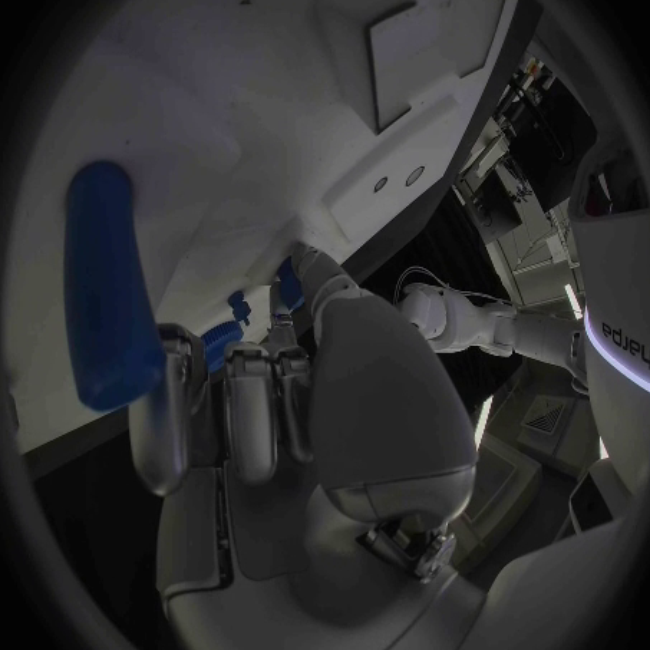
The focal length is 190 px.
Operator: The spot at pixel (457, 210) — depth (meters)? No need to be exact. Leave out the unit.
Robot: 1.08
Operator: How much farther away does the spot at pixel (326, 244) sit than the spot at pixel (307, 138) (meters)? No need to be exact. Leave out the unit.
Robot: 0.11
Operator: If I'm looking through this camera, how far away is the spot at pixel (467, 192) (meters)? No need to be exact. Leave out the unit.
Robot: 1.06
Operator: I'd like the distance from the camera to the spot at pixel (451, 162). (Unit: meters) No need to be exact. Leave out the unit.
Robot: 0.20
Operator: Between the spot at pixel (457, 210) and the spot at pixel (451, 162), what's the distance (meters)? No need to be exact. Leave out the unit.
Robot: 1.24
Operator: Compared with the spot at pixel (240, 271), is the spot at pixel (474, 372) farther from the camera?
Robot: Yes
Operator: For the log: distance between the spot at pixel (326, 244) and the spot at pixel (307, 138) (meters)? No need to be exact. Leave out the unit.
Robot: 0.11
